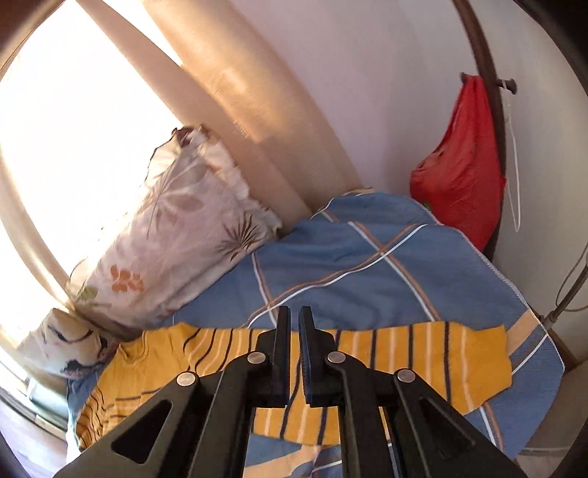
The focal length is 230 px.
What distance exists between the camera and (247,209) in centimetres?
36.6

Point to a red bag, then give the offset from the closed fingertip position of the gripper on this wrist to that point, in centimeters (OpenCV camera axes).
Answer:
[458, 165], offset (32.8, -20.6, 19.7)

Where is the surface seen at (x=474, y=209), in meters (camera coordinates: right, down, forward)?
(0.375, -0.087, 0.342)

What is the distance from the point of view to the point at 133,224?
296 millimetres

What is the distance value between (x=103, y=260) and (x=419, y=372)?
0.489 meters

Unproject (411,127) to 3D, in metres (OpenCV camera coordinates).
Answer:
(0.258, -0.266, 0.378)

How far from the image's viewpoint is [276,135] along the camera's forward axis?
0.336m

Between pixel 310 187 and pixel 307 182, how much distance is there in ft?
0.041

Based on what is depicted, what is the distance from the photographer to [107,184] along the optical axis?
11.47 inches

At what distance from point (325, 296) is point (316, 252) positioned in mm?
74

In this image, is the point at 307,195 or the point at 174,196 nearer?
the point at 174,196

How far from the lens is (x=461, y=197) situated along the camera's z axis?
344 mm

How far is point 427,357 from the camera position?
18.0 centimetres

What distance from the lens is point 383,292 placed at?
25.1 centimetres

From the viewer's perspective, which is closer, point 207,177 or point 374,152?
point 207,177

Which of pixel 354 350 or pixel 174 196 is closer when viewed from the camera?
pixel 354 350

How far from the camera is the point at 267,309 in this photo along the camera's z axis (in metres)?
0.305

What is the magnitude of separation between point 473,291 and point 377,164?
1.039 feet
